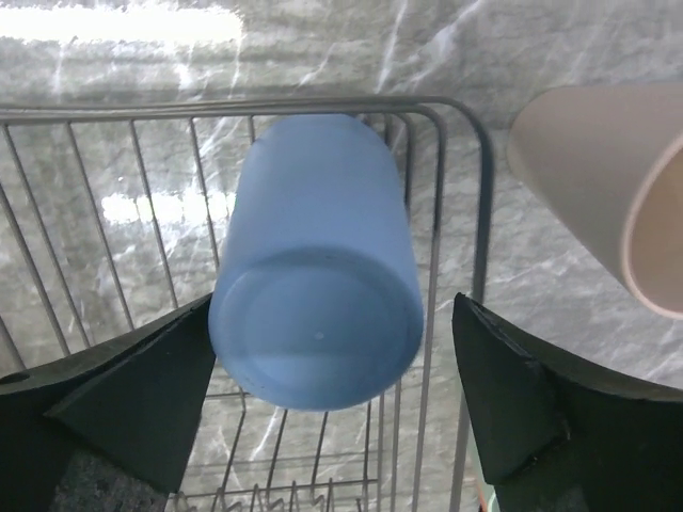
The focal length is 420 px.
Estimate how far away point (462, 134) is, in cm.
25.0
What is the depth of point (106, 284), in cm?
27.5
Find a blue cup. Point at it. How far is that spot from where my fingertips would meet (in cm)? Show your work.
Where the fingertips would meet: pixel (334, 305), depth: about 14.9 cm
Blue cup: pixel (316, 309), depth: about 11.2 cm
Forward = object depth - fingertip depth = 11.2 - 14.9 = -3.7 cm
Right of the fingertips: about -0.4 cm
Down from the fingertips: about -0.4 cm
Total distance = sqrt(forward^2 + right^2 + down^2) = sqrt((-3.7)^2 + (-0.4)^2 + (-0.4)^2) = 3.7 cm
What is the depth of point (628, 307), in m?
0.32
